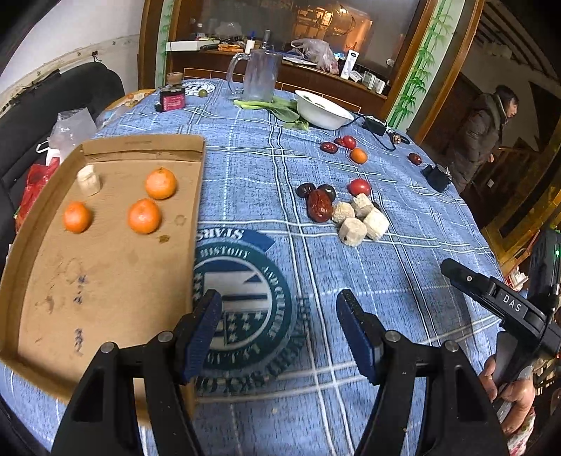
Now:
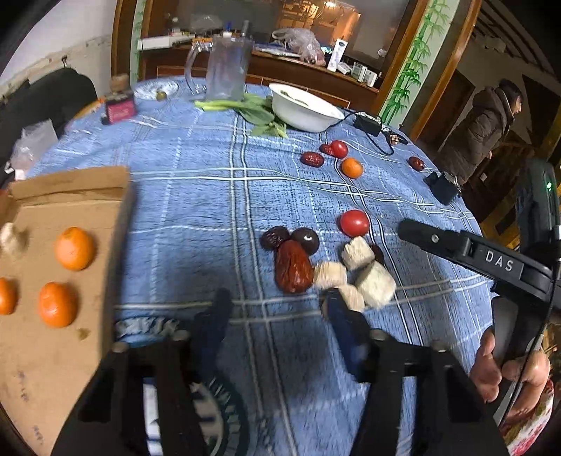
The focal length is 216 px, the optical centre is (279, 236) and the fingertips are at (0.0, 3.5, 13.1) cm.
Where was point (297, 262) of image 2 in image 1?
[322, 200]
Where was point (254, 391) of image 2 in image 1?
[295, 278]
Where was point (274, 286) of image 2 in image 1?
[306, 217]
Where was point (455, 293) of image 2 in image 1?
[442, 250]
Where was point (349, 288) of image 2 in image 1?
[356, 220]
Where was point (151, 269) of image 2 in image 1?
[223, 200]
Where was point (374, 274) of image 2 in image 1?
[373, 213]
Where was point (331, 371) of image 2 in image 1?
[347, 270]
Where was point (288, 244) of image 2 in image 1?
[315, 191]
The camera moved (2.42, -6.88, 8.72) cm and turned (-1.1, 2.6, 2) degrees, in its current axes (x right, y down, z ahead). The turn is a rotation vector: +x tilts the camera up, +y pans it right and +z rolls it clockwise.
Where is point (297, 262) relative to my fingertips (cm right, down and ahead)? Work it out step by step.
Match in image 1: (322, 200)
Lens distortion: small
Corrected for the turn = (322, 200) rotated by (1.1, -2.6, -2) degrees = (311, 195)
Disparity in y = 195 − 262 = -67 px
Pixels from centre = 195 − 236 = -41 px
Depth = (focal length × move down − pixels from centre × move ahead) ÷ disparity = (216 × (-6.88) − (-41) × 8.72) ÷ (-67) = (-1486.08 − (-357.52)) ÷ (-67) = -1128.56 ÷ (-67) = 16.8 cm
Right of the camera = (x − centre x) × depth ÷ focal length = (297 − 279) × 16.8 ÷ 216 = 1.4 cm
Down from the camera = (y − centre y) × depth ÷ focal length = (262 − 236) × 16.8 ÷ 216 = 2.0 cm
Offset = (right, down, depth) − fingertips = (1.4, 2.0, 16.8) − (0.0, 3.5, 13.1) = (1.4, -1.5, 3.7) cm
Would closing now pinch that exact spot? no
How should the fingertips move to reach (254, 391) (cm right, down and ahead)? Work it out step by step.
Match in image 1: (295, 278)
Lens distortion: too large to triangulate
Depth ≈ 11.7 cm
Right of the camera ≈ -1.7 cm
Down from the camera ≈ 10.4 cm
Offset = (right, down, depth) − fingertips = (-1.7, 10.4, 11.7) − (0.0, 3.5, 13.1) = (-1.7, 6.9, -1.4) cm
Would closing now pinch that exact spot? no
